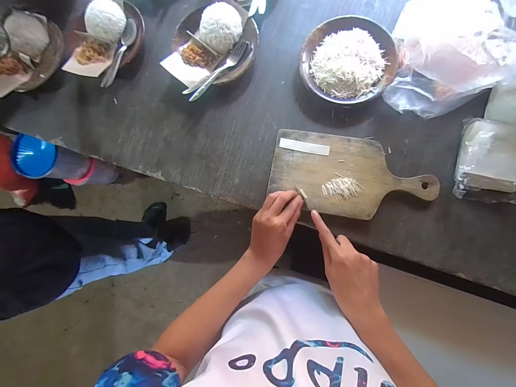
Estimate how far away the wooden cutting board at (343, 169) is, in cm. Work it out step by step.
Opposite edges: (271, 163), (439, 192)
True span across the view ≈ 34.3 cm
Span in the image = √((439 − 271)² + (192 − 163)²) = 170 px
Focal length ≈ 220 px
Distance = focal length × true span ÷ span in the image = 220 × 34.3 ÷ 170 = 44.4 cm
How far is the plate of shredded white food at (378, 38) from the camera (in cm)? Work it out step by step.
Opposite edges: (299, 59), (398, 59)
True span across the view ≈ 20.5 cm
Span in the image = 398 − 299 = 99 px
Distance = focal length × true span ÷ span in the image = 220 × 20.5 ÷ 99 = 45.6 cm
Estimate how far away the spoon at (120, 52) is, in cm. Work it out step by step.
Opposite edges: (133, 20), (105, 88)
True span across the view ≈ 16.9 cm
Span in the image = √((133 − 105)² + (88 − 20)²) = 74 px
Distance = focal length × true span ÷ span in the image = 220 × 16.9 ÷ 74 = 50.2 cm
